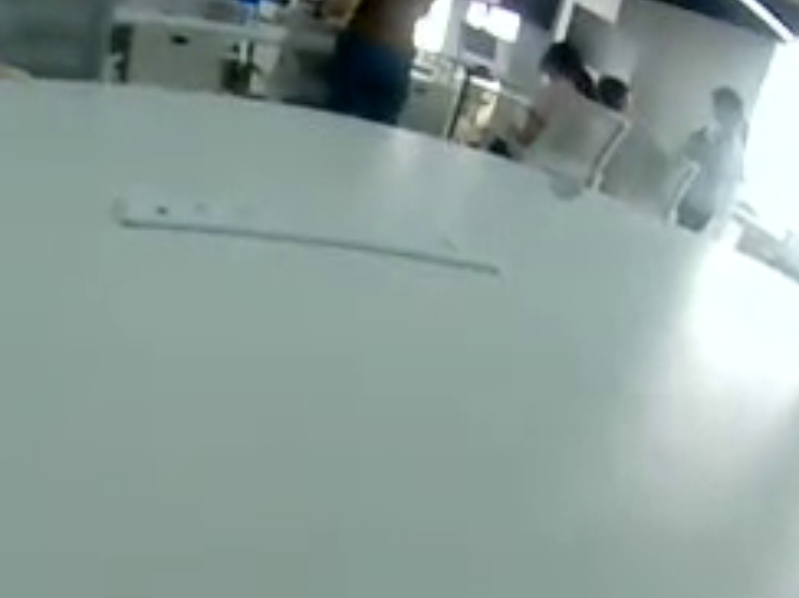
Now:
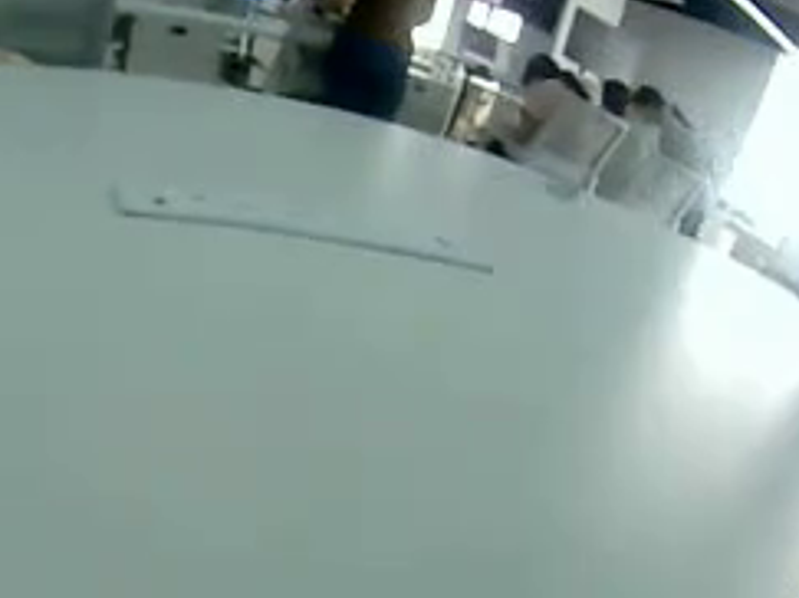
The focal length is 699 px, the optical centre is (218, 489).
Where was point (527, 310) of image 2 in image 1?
[531, 309]
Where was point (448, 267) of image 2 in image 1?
[451, 268]
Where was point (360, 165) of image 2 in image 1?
[362, 170]
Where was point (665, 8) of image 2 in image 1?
[663, 1]
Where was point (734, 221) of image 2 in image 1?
[740, 214]
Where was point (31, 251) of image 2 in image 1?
[33, 264]
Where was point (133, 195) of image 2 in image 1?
[135, 205]
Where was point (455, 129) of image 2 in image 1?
[457, 131]
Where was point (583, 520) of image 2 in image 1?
[589, 517]
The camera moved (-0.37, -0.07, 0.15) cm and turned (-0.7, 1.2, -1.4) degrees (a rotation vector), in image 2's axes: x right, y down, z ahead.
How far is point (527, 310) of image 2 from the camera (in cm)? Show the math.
Same point in image 1: (531, 309)
Lens distortion: too large to triangulate
Depth by eye ≈ 46.1 cm
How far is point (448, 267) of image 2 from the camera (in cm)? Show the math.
Same point in image 1: (451, 268)
Lens distortion: too large to triangulate
Depth by eye ≈ 48.2 cm
